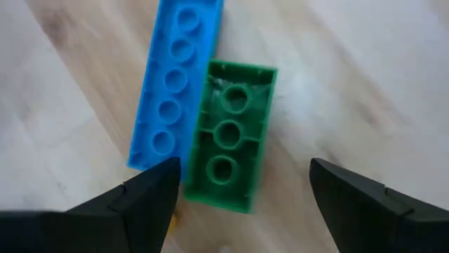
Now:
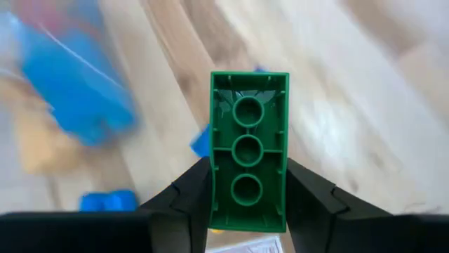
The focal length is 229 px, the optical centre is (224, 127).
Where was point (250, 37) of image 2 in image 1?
out of view
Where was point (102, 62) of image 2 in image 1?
out of view
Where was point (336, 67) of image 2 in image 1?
out of view
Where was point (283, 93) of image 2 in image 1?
moved
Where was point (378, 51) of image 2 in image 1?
out of view
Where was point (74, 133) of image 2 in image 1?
out of view
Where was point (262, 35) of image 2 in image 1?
out of view
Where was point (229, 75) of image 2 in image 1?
moved
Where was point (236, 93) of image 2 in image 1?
moved
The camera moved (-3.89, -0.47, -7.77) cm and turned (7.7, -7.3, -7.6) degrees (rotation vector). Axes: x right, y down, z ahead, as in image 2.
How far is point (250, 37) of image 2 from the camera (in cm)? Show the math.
In image 1: out of view, so can't triangulate
Depth by eye ≈ 22.9 cm
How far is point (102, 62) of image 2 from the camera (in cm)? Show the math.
In image 1: out of view, so can't triangulate
Depth by eye ≈ 26.0 cm
